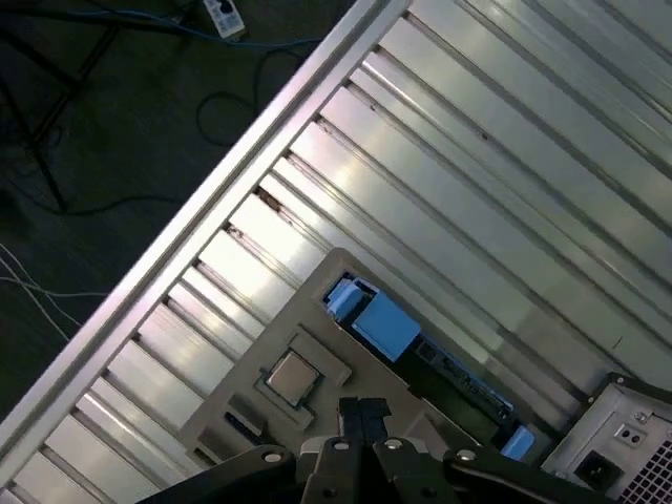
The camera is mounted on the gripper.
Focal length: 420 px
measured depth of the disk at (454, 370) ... 7.7 inches
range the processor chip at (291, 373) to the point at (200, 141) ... 40.1 inches
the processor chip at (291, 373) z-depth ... 13.0 inches
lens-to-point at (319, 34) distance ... 47.7 inches
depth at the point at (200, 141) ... 46.8 inches
